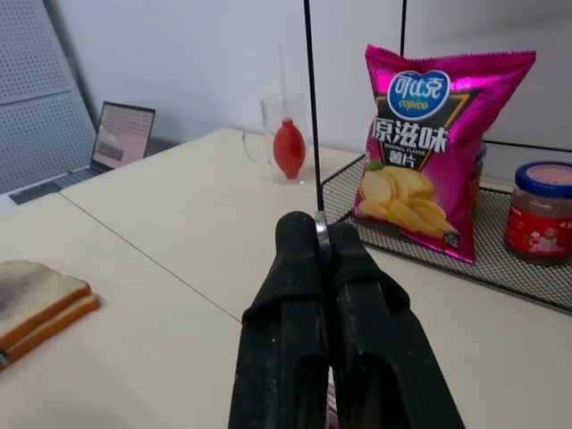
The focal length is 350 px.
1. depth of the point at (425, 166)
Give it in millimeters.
316
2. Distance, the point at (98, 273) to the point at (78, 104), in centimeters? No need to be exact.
126
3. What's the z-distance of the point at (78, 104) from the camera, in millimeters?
1382
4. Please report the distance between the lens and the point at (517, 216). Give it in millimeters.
323
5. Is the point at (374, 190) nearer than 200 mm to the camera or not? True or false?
false
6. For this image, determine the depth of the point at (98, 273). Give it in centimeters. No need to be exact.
39
